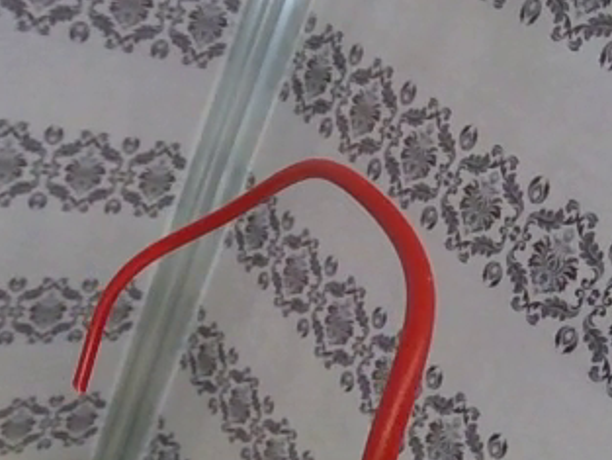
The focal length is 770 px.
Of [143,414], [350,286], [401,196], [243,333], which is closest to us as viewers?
[401,196]

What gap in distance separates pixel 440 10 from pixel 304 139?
14.8 centimetres

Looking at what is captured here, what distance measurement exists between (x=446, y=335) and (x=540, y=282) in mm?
75

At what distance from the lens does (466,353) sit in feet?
1.47

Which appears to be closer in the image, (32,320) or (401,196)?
(401,196)

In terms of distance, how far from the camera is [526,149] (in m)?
0.42

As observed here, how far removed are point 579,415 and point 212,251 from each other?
1.193 feet

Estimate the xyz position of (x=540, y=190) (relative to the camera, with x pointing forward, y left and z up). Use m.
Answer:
(0.410, -0.126, 0.021)

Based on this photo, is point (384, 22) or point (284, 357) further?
point (284, 357)

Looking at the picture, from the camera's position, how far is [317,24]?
22.29 inches

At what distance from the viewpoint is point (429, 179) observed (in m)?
0.48

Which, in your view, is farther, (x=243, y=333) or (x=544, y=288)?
(x=243, y=333)

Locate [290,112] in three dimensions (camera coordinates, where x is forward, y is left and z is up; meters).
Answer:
(0.588, 0.011, 0.088)

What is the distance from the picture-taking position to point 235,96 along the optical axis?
2.018 ft

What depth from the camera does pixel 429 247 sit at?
47.2cm

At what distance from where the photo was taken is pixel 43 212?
0.60m

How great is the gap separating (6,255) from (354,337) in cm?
28.4

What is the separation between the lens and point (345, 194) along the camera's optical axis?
0.54 meters

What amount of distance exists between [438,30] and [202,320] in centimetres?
33.8

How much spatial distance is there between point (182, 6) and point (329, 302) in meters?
0.24

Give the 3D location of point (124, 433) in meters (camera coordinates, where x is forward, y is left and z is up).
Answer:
(0.754, 0.178, -0.200)

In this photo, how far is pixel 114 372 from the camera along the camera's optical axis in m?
0.73

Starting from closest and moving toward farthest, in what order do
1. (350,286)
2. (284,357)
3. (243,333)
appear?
(350,286), (284,357), (243,333)
